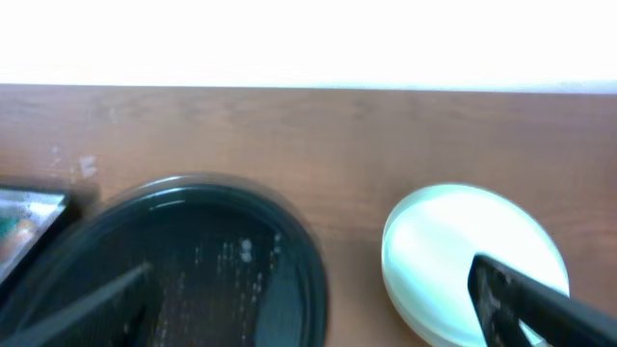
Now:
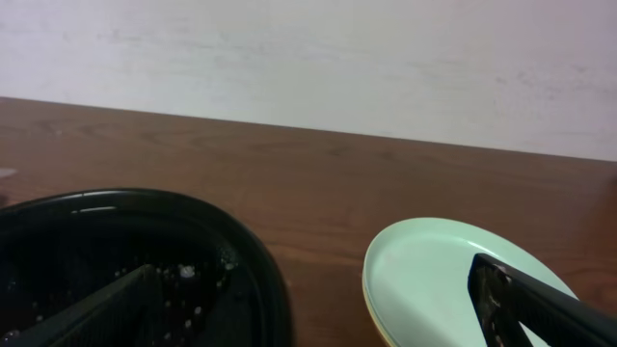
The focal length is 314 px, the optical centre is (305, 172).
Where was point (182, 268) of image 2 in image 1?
[243, 244]
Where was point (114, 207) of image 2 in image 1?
[179, 193]
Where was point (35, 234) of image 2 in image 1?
[129, 222]
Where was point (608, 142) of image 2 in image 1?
out of view
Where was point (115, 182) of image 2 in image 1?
[172, 164]
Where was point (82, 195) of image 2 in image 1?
[152, 185]
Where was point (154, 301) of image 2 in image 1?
on the gripper
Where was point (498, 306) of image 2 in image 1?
on the gripper
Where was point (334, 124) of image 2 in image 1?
[358, 71]
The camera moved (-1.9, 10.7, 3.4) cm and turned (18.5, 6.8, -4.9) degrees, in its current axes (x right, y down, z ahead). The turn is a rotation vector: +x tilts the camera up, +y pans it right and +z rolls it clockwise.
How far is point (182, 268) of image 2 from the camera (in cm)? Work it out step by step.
Match in image 1: (243, 244)
Lens distortion: small
Without the rotation = (243, 244) rotated by (-18.5, -6.8, 4.9) degrees = (179, 360)
Shift in y = 360 - 268 = 92 px
Pixels from centre = 360 - 172 = 188 px
Depth = (focal length · move down - pixels from centre · move ahead) / shift = (314 · 10.7 - 188 · 3.4) / 92 = (3359.8 - 639.2) / 92 = 2720.6 / 92 = 29.6 cm
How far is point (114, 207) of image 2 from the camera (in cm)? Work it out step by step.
Match in image 1: (179, 193)
Lens distortion: small
Without the rotation = (179, 193) rotated by (-18.5, -6.8, 4.9) degrees = (115, 291)
Shift in y = 291 - 207 = 84 px
Pixels from centre = 291 - 172 = 119 px
Depth = (focal length · move down - pixels from centre · move ahead) / shift = (314 · 10.7 - 119 · 3.4) / 84 = (3359.8 - 404.6) / 84 = 2955.2 / 84 = 35.2 cm
